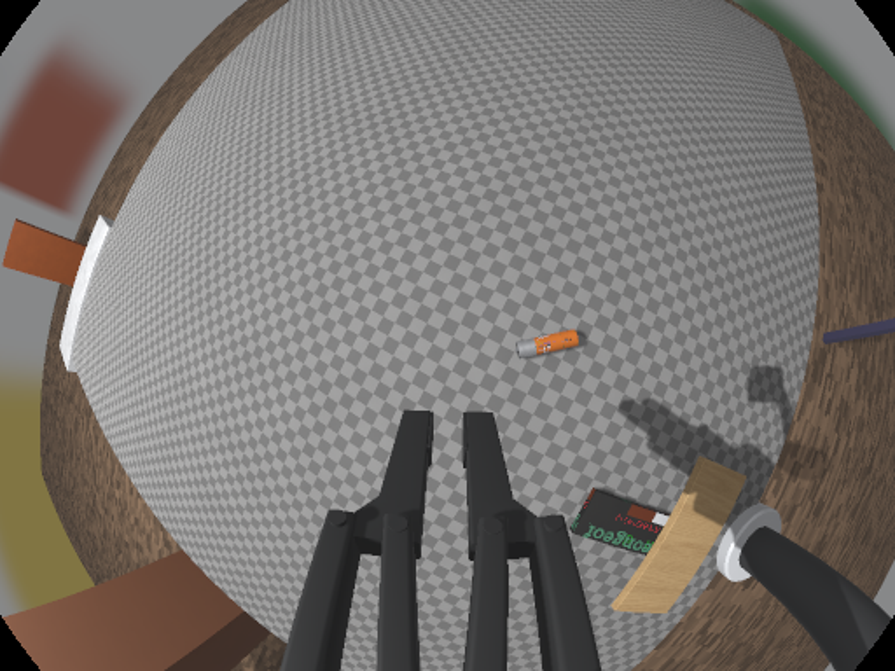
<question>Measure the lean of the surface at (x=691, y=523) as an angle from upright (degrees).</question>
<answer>approximately 82°</answer>
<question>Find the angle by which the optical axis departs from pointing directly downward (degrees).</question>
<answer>approximately 11°</answer>
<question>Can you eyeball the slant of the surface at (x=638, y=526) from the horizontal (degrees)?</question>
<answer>approximately 0°</answer>
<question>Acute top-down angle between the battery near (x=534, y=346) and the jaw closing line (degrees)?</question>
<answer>approximately 12°</answer>
